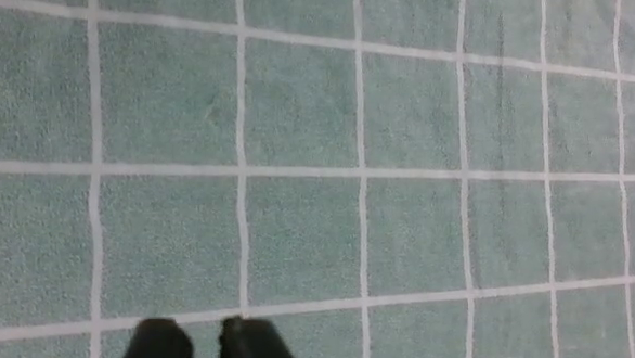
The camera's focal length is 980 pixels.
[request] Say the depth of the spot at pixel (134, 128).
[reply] 25.2 cm
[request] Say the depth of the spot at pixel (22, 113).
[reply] 23.0 cm
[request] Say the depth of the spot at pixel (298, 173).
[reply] 29.1 cm
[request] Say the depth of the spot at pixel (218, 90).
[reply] 27.1 cm
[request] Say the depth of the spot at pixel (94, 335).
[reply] 24.2 cm
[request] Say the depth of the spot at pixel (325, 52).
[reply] 30.0 cm
